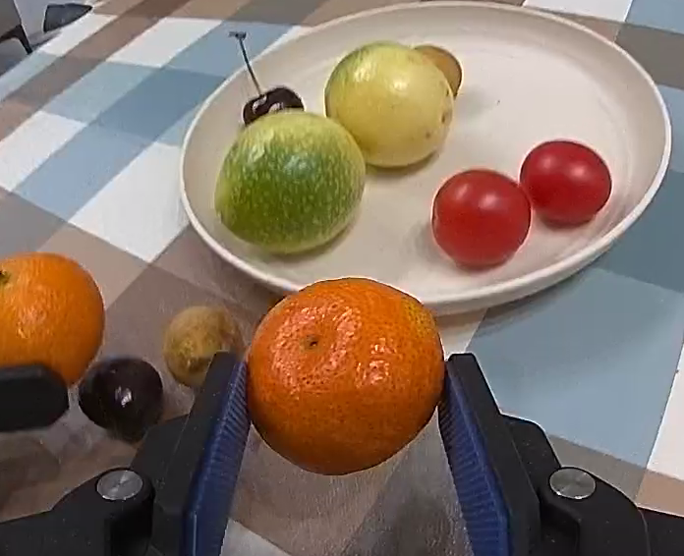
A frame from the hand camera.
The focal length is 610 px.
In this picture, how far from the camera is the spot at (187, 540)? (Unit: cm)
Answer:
7.5cm
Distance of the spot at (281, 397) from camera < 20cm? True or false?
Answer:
true
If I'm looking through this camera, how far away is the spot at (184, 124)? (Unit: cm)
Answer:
33.7cm
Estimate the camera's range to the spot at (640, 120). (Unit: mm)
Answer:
234mm
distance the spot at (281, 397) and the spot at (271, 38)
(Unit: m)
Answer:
0.339m
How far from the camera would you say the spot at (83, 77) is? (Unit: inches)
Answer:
16.6in
